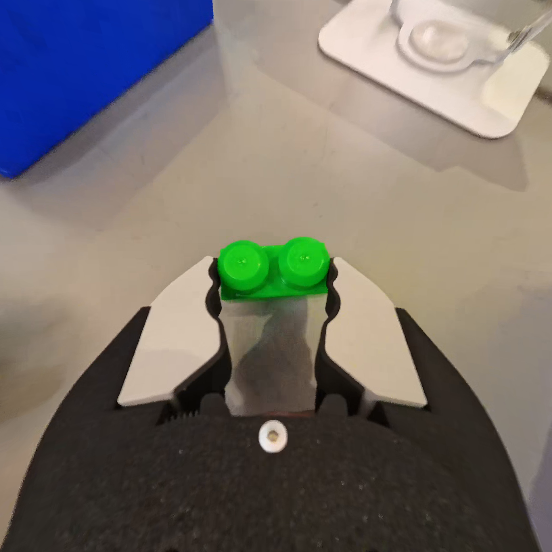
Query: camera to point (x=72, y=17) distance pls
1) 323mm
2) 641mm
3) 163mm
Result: 3) 163mm
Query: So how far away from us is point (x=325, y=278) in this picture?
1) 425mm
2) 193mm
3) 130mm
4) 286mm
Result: 3) 130mm
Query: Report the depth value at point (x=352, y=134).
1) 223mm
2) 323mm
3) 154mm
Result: 1) 223mm
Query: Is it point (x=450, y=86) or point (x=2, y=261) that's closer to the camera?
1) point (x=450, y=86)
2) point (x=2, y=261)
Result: 2) point (x=2, y=261)
